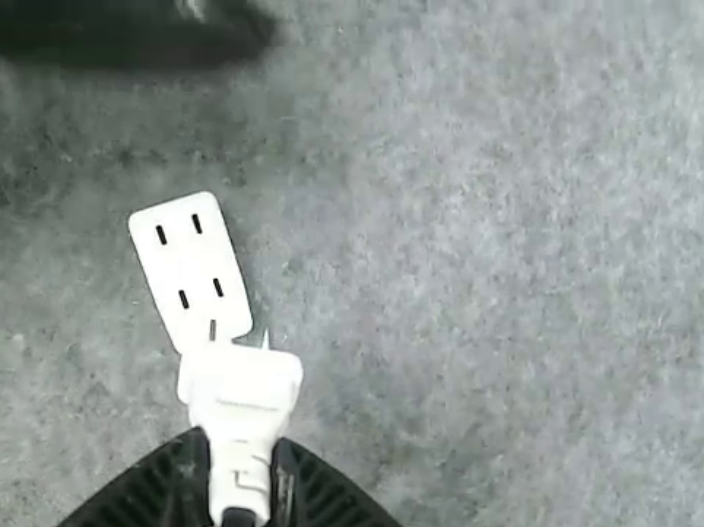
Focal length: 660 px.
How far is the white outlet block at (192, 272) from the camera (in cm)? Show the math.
True span: about 3.2 cm
Edge pixels: (149, 287), (235, 258)
Span in pixels = sqrt((235 - 149)^2 + (287 - 258)^2) = 91 px
Depth = focal length * true span / span in pixels = 660 * 3.2 / 91 = 23.2 cm
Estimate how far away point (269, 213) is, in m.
0.244
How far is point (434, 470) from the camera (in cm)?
27.3
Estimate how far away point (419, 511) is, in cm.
27.4
